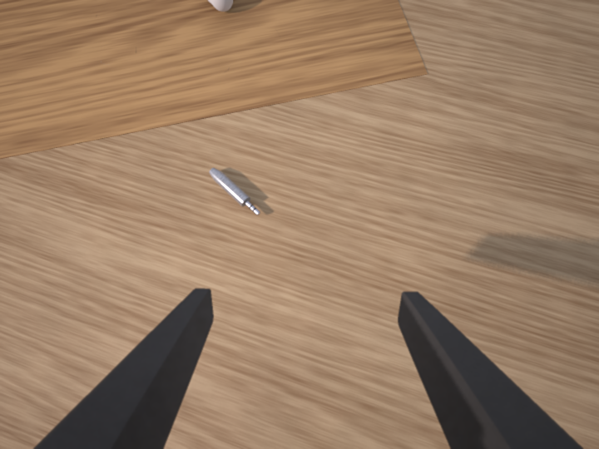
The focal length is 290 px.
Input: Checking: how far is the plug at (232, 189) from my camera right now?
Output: Around 21.5 centimeters
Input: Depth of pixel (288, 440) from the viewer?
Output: Around 18.0 centimeters
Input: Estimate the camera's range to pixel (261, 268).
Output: Around 20.8 centimeters
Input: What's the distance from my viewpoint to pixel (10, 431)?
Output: Around 18.5 centimeters
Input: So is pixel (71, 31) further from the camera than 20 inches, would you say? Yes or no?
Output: No
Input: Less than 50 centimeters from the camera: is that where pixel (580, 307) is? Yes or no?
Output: Yes
